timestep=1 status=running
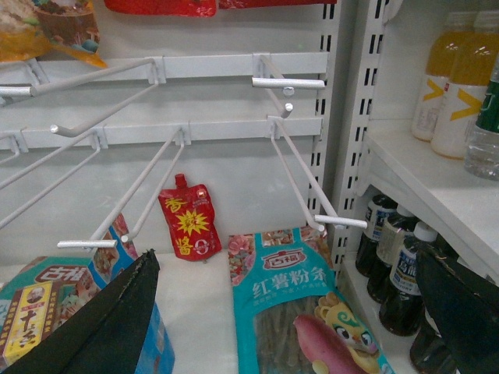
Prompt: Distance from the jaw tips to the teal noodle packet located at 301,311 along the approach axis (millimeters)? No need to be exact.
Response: 232 mm

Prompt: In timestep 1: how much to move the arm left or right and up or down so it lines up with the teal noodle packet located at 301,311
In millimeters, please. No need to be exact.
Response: 56 mm right, then 306 mm down

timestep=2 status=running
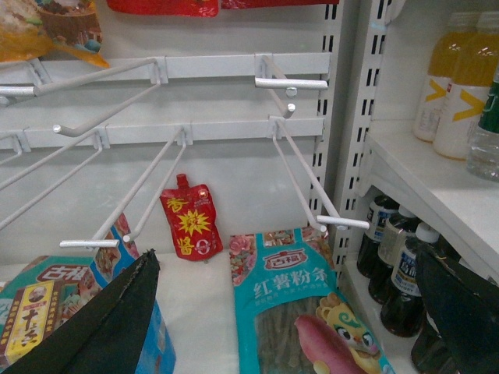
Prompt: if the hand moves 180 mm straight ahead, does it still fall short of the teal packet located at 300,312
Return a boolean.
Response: true

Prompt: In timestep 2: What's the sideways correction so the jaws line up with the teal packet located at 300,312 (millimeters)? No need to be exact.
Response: 54 mm right

